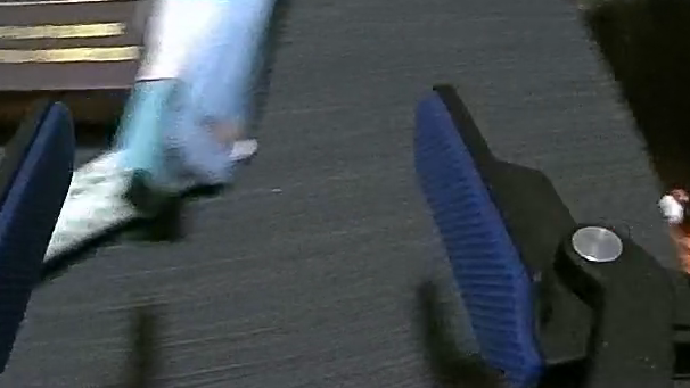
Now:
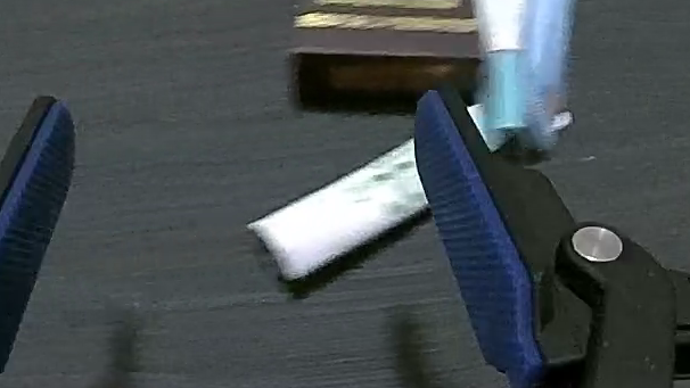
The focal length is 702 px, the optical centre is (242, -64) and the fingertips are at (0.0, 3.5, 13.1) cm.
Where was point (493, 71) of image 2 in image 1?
[139, 103]
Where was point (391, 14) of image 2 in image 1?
[47, 46]
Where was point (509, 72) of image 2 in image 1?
[155, 104]
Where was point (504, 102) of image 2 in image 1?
[139, 140]
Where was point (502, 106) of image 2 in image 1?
[139, 142]
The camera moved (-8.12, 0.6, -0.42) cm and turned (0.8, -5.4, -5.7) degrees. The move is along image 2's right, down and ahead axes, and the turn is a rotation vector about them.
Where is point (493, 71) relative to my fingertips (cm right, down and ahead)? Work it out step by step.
Match in image 1: (139, 103)
Lens distortion: large, but it mostly cancels out here
With the camera's turn undone = (139, 103) rotated by (-0.8, 5.4, 5.7) degrees = (189, 104)
Parallax in x = 189 - 493 = -304 px
Pixels from centre = 189 - 242 = -53 px
Depth = (focal length × move right - pixels from centre × move ahead) / parallax = (702 × (-8.12) - (-53) × (-0.42)) / (-304) = (-5700.24 - 22.26) / (-304) = -5722.5 / (-304) = 18.8 cm
Right of the camera ≈ 7.1 cm
Down from the camera ≈ 3.8 cm
From the fingertips = (right, down, depth) - fingertips = (7.1, 3.8, 18.8) - (0.0, 3.5, 13.1) = (7.1, 0.3, 5.7) cm
Between the fingers? no
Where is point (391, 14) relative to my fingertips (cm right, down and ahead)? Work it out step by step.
Match in image 1: (47, 46)
Lens distortion: small
With the camera's turn undone = (47, 46) rotated by (-0.8, 5.4, 5.7) degrees = (106, 37)
Parallax in x = 106 - 391 = -285 px
Pixels from centre = 106 - 242 = -136 px
Depth = (focal length × move right - pixels from centre × move ahead) / parallax = (702 × (-8.12) - (-136) × (-0.42)) / (-285) = (-5700.24 - 57.12) / (-285) = -5757.36 / (-285) = 20.2 cm
Right of the camera = (x - centre x) × depth / focal length = (391 - 242) × 20.2 / 702 = 4.3 cm
Down from the camera = (y - centre y) × depth / focal length = (14 - (-64)) × 20.2 / 702 = 2.2 cm
From the fingertips = (right, down, depth) - fingertips = (4.3, 2.2, 20.2) - (0.0, 3.5, 13.1) = (4.3, -1.3, 7.1) cm
Between the fingers? no
